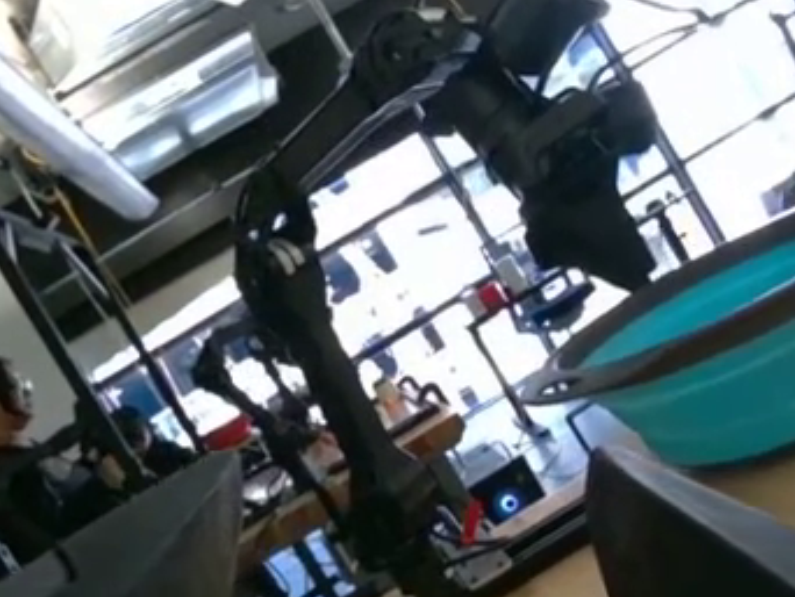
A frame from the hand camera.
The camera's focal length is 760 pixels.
**Question:** Which direction and how far sideways to align the fingertips with the bowl seen at [763, 344], in cm?
**Answer:** 15.9 to the right

**Question:** The bowl seen at [763, 344] — how far ahead of the fingertips along the approach axis, in cm? Digits only.
**Answer:** 20.3

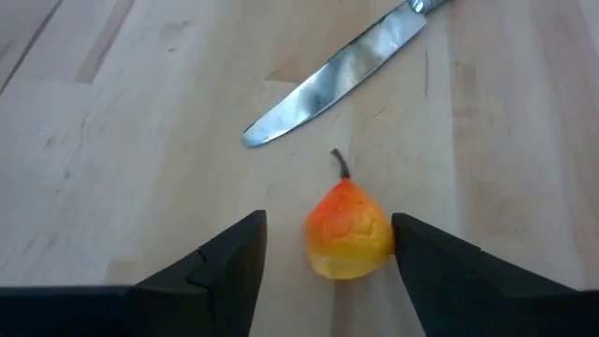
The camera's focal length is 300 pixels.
**Question:** Which direction and how far sideways to align the fingertips with the knife seen at [348, 68], in cm?
**Answer:** 1.2 to the right

**Question:** The knife seen at [348, 68] — how far ahead of the fingertips along the approach axis, in cm? Digits only.
**Answer:** 6.1

